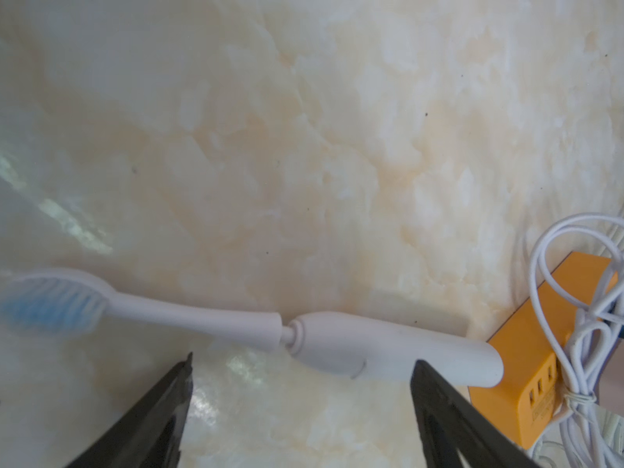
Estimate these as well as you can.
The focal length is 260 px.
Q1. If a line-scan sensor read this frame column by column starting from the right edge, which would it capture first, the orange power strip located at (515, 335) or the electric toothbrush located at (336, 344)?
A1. the orange power strip

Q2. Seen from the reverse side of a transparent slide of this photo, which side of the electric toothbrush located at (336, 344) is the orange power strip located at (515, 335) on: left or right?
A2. left

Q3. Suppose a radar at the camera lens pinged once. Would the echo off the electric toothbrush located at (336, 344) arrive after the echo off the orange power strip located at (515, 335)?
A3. no

